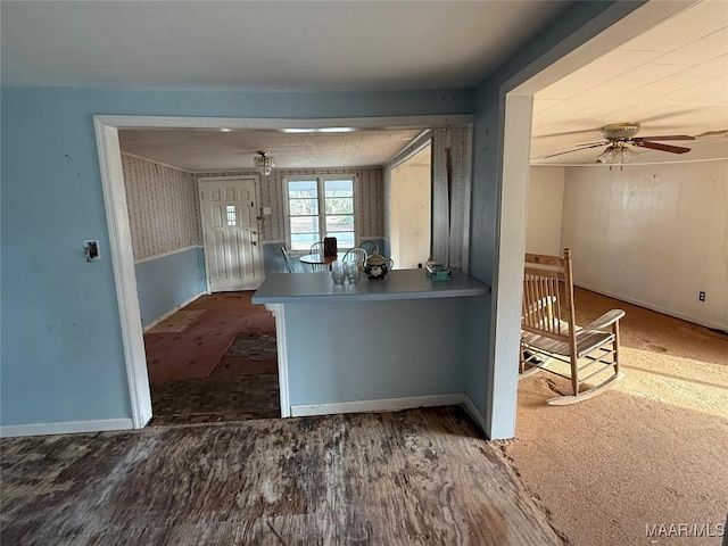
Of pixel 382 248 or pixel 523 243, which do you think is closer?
pixel 523 243

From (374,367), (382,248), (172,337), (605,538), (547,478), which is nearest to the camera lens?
(605,538)

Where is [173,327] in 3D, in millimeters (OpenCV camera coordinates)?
(-2305, 654, 4473)

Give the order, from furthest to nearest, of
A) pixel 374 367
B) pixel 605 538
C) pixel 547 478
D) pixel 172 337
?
pixel 172 337 > pixel 374 367 > pixel 547 478 > pixel 605 538

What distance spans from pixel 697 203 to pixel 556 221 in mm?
2234

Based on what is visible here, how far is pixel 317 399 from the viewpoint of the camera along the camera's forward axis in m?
2.52

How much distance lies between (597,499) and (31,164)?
3.43 m

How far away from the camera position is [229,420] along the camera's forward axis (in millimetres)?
2471

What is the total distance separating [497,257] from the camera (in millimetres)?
2012

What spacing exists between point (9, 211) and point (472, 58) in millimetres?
2644

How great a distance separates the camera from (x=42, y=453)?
216cm

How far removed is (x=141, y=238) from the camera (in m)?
4.38

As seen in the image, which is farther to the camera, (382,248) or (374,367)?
(382,248)

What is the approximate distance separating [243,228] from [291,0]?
17.2ft

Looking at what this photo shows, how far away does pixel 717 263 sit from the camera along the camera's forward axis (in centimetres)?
393

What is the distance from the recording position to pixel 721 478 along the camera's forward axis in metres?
1.86

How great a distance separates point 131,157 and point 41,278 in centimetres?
253

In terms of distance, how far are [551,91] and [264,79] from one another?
1.61m

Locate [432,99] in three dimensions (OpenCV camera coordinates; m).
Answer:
(0.42, -1.05, 2.24)

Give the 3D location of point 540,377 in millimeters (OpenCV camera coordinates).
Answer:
(1432, 843, 2994)

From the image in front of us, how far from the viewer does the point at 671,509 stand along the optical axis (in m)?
1.67

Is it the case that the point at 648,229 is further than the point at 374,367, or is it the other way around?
the point at 648,229

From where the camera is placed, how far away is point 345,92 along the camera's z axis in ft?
7.25
